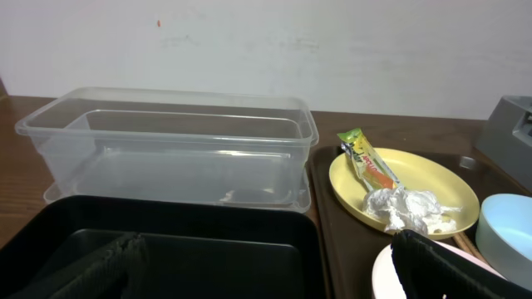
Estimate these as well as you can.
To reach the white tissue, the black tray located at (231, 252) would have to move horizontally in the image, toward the right.
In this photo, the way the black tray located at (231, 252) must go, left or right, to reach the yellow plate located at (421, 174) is right.
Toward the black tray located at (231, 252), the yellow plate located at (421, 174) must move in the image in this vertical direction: down.
